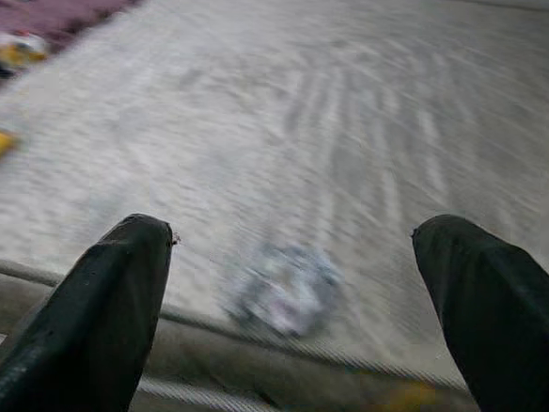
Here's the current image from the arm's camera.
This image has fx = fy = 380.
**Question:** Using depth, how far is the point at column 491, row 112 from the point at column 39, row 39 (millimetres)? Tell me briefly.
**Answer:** Roughly 778 mm in a straight line.

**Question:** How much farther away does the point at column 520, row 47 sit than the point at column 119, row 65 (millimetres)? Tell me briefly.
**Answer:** 295 mm, approximately.

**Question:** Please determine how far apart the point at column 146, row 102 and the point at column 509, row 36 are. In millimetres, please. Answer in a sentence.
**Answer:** It's about 954 mm.

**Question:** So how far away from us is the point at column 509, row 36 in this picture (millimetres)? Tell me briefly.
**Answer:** Approximately 1002 mm.

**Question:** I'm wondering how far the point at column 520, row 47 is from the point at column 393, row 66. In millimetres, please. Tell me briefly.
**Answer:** Just about 419 mm.

